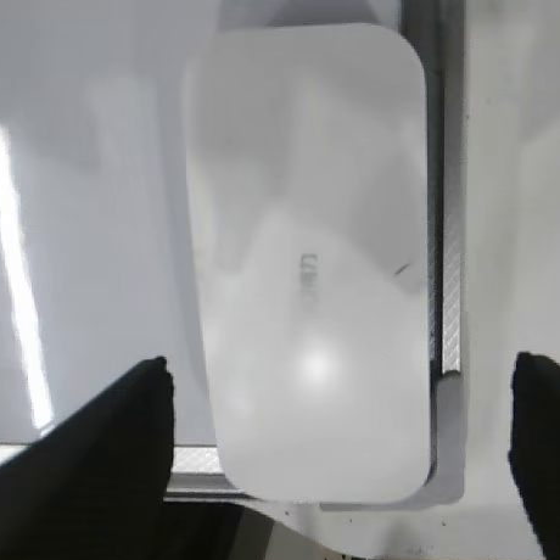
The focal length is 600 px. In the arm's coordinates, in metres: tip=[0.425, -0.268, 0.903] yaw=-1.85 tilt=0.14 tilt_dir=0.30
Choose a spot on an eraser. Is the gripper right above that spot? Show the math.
Eraser: at (306, 255)
Going straight down, the gripper lands at: (347, 323)
Gap right in the image ≈ -0.012 m
Gap up in the image ≈ 0.019 m
Image right, in the arm's axes = (cos(yaw), sin(yaw)) = (cos(-1.85), sin(-1.85)) = (-0.276, -0.961)
Image up, in the arm's axes = (-sin(yaw), cos(yaw)) = (0.961, -0.276)
Move = gap right × image right + gap up × image up = -0.012 × (-0.276, -0.961) + 0.019 × (0.961, -0.276) = (0.022, 0.006) m
Target = tip + move = (0.425, -0.268) + (0.022, 0.006) = (0.447, -0.262) m
Length of the move = √(0.022² + 0.006²) = 0.023 m
Lined up (within 0.02 m)? 0.023 ≥ 0.02, so no
